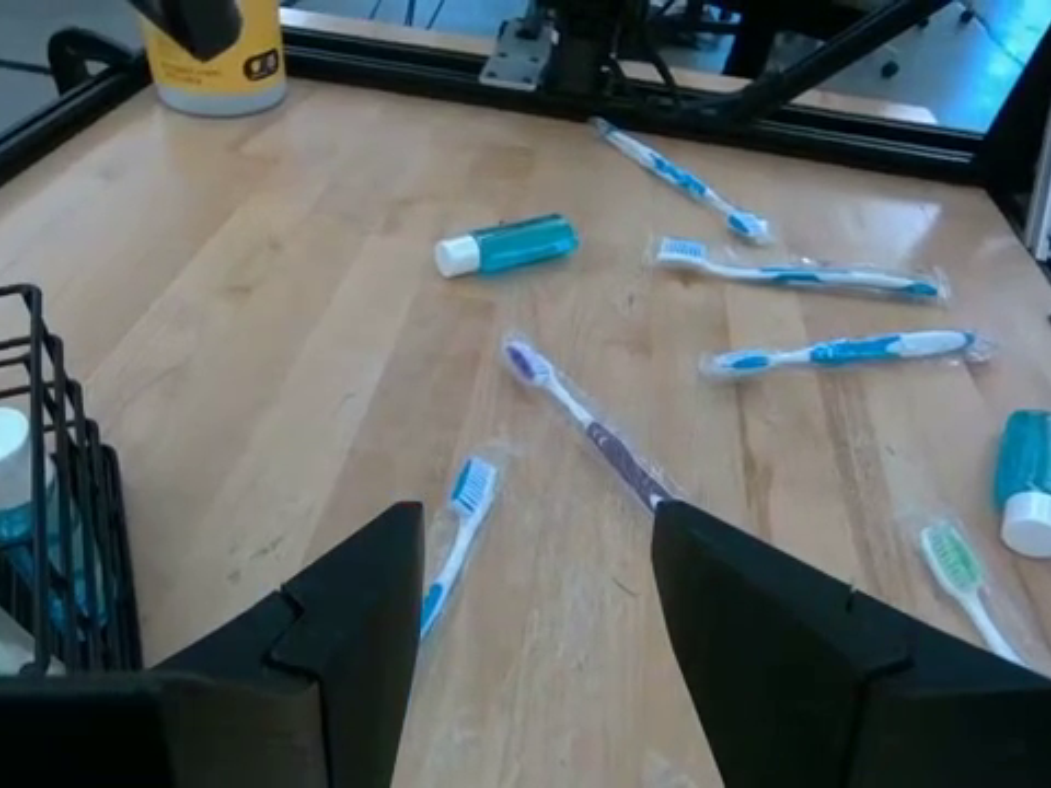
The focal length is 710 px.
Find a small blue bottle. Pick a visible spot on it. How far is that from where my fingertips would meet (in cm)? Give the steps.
Where the fingertips would meet: at (535, 525), depth ≈ 11.0 cm
Small blue bottle: at (504, 248), depth ≈ 44.2 cm
Ahead = object depth - fingertip depth = 44.2 - 11.0 = 33.2 cm
Right of the fingertips ≈ 1.1 cm
Down from the fingertips ≈ -11.4 cm
Straight-line distance = √(ahead² + right² + down²) = √(33.2² + 1.1² + (-11.4)²) = 35.1 cm
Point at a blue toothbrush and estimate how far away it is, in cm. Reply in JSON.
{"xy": [918, 342], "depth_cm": 41.4}
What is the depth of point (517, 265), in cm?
45.1
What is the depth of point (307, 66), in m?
0.642
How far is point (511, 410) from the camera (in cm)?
36.2
